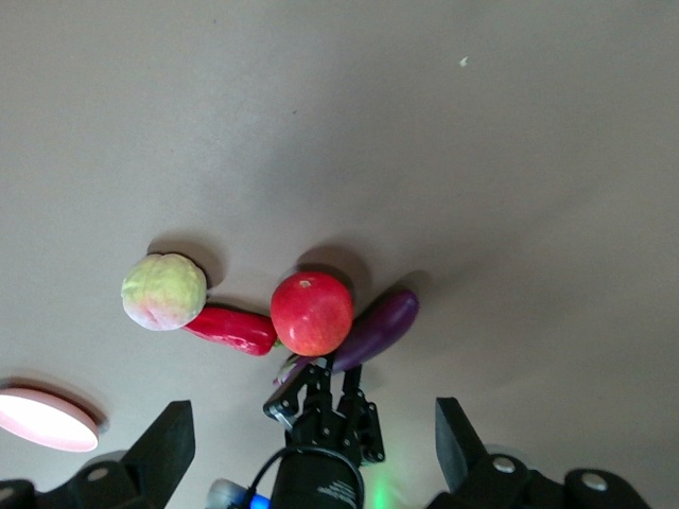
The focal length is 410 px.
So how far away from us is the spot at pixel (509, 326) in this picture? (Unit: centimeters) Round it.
40 cm.
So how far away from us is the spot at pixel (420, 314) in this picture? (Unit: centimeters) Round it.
41 cm.
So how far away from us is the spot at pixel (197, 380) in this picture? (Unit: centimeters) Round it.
55 cm.
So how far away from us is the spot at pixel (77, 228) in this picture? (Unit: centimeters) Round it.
40 cm.
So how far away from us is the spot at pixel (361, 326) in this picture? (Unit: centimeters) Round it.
40 cm.
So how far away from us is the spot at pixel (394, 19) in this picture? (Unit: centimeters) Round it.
25 cm.
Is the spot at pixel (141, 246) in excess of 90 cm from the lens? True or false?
false
